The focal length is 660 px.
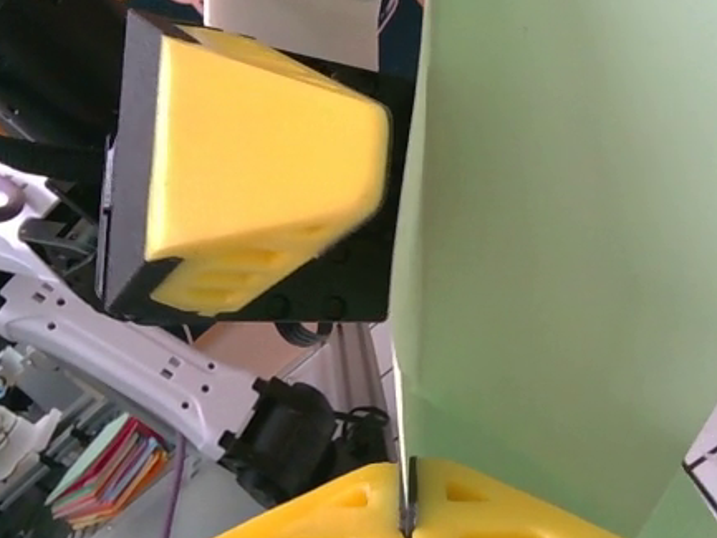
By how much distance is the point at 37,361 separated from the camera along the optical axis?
126.1 centimetres

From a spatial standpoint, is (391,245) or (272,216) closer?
(272,216)

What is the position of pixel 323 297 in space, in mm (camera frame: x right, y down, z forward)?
(-9, 7, 173)

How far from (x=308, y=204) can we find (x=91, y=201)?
0.663ft

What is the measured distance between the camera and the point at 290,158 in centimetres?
9.4

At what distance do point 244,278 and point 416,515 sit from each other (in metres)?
0.060

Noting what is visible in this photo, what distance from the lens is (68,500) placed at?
96.3cm

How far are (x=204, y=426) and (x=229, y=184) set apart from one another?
41.2cm

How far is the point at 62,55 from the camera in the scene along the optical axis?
0.677 feet

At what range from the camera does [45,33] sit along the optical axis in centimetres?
20.4

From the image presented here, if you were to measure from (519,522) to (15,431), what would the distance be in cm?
146.7

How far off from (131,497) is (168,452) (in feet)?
0.245

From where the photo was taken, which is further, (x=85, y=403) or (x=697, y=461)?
(x=85, y=403)

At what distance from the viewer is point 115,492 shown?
0.926m

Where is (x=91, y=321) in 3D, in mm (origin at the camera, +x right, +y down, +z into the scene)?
(-189, 37, 475)

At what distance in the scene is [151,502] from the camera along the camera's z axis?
34.77 inches

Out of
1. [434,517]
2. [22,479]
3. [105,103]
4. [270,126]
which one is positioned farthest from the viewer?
[22,479]

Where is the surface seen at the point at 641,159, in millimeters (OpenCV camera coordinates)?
(48, -19, 108)

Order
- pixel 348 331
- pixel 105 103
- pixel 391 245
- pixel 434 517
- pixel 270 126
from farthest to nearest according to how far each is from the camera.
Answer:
pixel 348 331
pixel 105 103
pixel 391 245
pixel 270 126
pixel 434 517

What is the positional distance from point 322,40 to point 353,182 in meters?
0.094

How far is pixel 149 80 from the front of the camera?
10.4cm

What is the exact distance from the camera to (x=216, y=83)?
3.75 inches

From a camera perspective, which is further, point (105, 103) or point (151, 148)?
point (105, 103)
